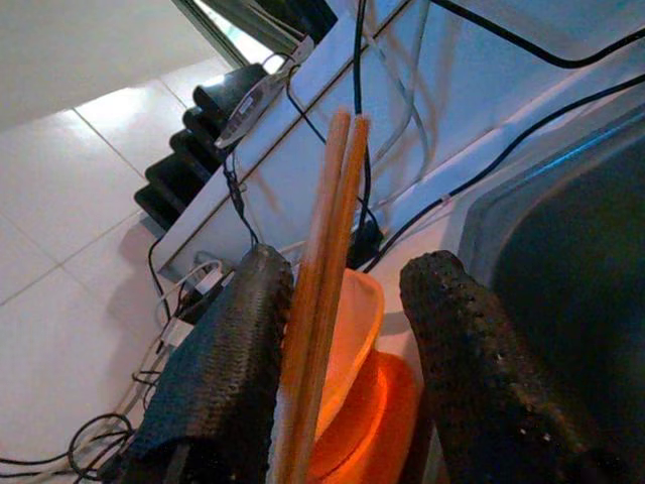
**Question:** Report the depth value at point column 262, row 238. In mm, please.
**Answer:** 699 mm

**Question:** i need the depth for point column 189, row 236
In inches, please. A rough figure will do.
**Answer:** 31 in

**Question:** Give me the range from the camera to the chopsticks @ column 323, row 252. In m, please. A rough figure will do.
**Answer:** 0.10 m

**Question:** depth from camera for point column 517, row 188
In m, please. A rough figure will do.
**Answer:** 0.38 m

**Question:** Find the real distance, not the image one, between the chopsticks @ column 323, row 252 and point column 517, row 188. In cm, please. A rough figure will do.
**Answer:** 34 cm

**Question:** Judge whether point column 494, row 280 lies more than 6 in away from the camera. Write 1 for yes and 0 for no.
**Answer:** 1

